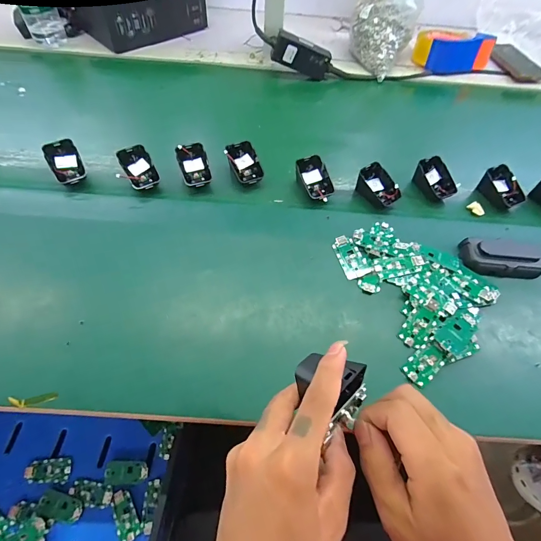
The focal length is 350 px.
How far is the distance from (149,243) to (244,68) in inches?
19.53

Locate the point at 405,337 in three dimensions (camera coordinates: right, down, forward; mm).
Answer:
(163, 80, 422)

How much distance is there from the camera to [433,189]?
0.55m

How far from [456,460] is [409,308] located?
0.830 ft

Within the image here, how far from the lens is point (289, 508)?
0.19 m

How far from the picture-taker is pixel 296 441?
0.20 m

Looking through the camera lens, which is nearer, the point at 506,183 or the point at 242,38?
the point at 506,183

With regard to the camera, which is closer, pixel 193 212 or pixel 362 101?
pixel 193 212

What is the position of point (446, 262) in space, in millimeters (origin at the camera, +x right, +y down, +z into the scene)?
(236, -11, 469)

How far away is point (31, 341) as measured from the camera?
0.40 m

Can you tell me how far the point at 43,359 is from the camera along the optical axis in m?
0.39

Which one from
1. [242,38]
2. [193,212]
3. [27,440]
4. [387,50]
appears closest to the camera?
[193,212]

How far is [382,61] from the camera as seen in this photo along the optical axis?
2.399ft

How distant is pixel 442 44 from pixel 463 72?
8.2cm

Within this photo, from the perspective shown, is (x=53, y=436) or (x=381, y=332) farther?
(x=53, y=436)

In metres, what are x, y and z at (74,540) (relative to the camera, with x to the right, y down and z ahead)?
(-0.273, 0.376, 0.487)

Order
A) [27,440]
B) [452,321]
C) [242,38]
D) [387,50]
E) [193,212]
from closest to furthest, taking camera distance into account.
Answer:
[452,321] → [193,212] → [27,440] → [387,50] → [242,38]

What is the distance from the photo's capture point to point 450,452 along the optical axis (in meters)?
0.21

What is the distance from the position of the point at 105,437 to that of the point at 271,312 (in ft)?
1.17

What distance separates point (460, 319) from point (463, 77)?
63.6 cm

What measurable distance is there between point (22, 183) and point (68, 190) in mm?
73

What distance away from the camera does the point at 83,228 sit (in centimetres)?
49.5

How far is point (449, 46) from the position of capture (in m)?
0.73
